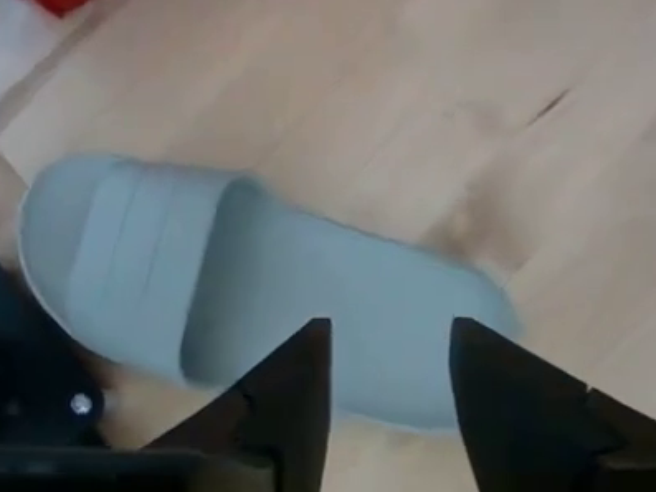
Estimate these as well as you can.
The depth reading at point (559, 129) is 268 mm.
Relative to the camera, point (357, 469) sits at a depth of 255 mm.
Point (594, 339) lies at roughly 248 mm from the camera.
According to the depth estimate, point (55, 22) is 335 mm from the camera.
